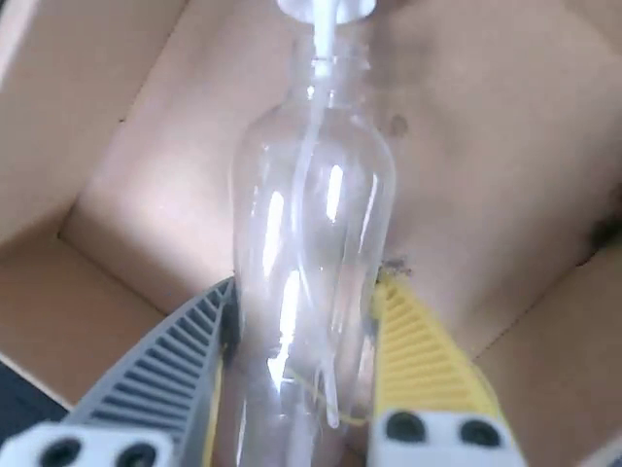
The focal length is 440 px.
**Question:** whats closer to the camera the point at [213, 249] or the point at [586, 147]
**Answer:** The point at [586, 147].

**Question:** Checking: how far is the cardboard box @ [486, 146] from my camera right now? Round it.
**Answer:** 15 cm.

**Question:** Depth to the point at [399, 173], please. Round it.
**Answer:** 16 cm.

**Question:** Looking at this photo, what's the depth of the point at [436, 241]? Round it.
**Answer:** 16 cm.

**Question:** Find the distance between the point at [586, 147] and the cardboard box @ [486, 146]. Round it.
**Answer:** 3 cm.

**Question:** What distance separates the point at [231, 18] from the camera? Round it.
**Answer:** 16 cm.

